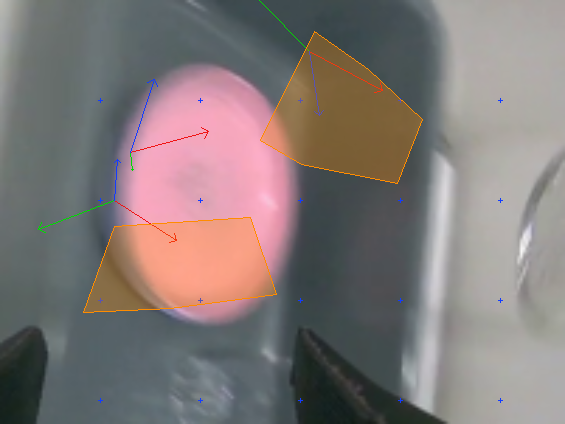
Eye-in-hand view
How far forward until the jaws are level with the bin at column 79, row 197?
0.140 m
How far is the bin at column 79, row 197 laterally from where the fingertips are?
left by 0.050 m
